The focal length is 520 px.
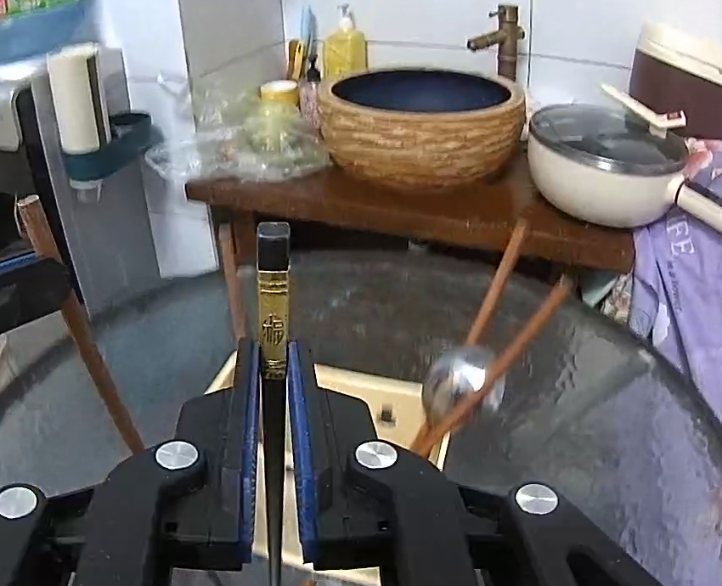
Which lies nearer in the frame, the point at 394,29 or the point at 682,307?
the point at 682,307

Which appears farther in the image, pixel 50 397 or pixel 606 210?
pixel 606 210

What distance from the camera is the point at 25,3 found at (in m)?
0.649

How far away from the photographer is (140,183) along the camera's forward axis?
103.5cm

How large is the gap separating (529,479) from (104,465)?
382 mm

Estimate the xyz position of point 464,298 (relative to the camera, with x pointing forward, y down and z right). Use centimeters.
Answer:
(64.5, 0.9, 12.9)

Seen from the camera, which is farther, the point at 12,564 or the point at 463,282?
the point at 463,282

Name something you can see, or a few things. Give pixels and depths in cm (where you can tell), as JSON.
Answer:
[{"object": "metal spoon", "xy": [460, 379], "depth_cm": 28.5}, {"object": "beige utensil holder", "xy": [355, 392]}, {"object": "gold band", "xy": [272, 314]}]

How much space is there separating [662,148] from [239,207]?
2.423 ft

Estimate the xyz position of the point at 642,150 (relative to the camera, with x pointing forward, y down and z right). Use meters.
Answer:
(0.705, -0.198, 0.444)

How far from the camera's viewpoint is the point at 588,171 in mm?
697

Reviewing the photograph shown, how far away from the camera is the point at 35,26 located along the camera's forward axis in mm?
694

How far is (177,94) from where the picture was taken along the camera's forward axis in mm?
880

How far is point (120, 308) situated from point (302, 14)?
0.863 metres

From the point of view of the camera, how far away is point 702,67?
716 mm

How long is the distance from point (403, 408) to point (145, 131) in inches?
31.23

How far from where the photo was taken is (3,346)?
43.07 inches

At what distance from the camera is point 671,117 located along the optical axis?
0.709 metres
